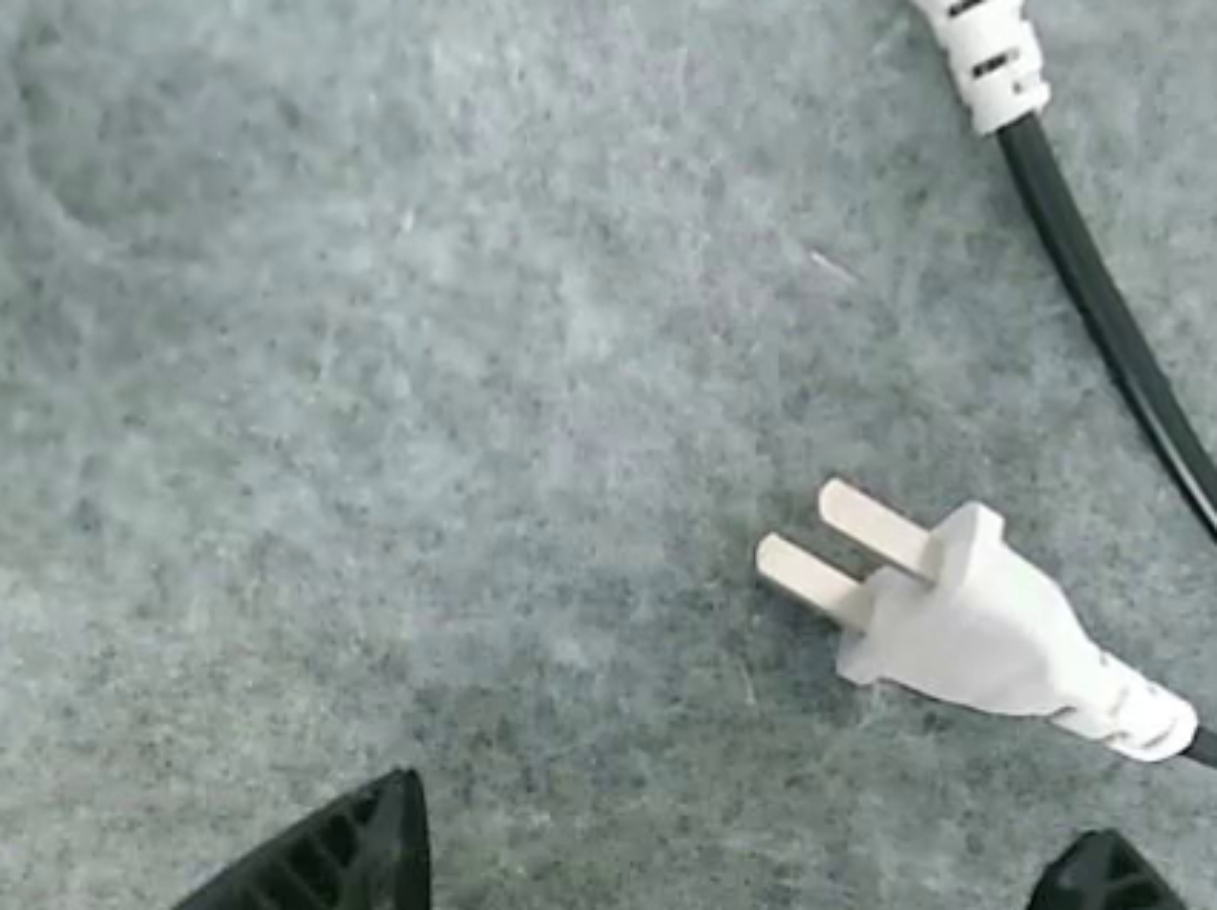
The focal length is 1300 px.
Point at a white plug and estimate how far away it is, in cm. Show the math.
Location: (975, 622)
Opposite edges: (959, 703), (1004, 535)
Apparent size = sqrt((1004 - 959)^2 + (703 - 535)^2) = 174 px
Physical size: about 2.0 cm
Depth = focal length * physical size / apparent size = 1300 * 2.0 / 174 = 14.9 cm
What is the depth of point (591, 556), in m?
0.15
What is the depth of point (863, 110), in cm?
15.4
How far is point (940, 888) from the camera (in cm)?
15.9
